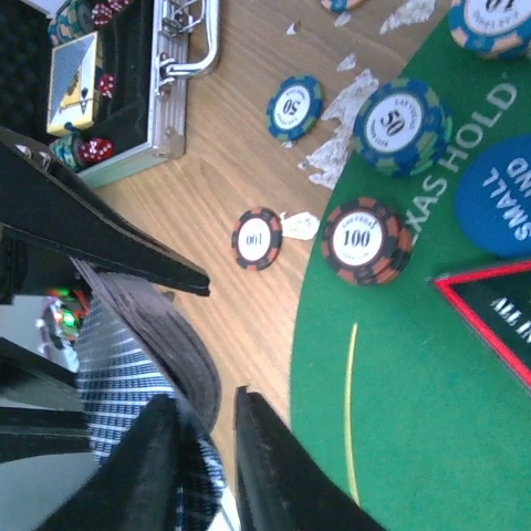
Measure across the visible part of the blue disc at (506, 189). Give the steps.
Physical size ≈ 4.7 cm
Opposite edges: (506, 141), (506, 257)
Size in pixels = 257 − 141 = 116 px
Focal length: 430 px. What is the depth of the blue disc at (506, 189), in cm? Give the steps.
Distance from the camera = focal length × physical size ÷ size in pixels = 430 × 4.7 ÷ 116 = 17.4 cm
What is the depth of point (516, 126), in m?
0.17
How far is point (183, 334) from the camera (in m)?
0.10
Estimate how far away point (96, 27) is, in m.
0.43
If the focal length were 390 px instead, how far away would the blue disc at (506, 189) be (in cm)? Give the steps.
Distance from the camera = focal length × physical size ÷ size in pixels = 390 × 4.7 ÷ 116 = 15.8 cm
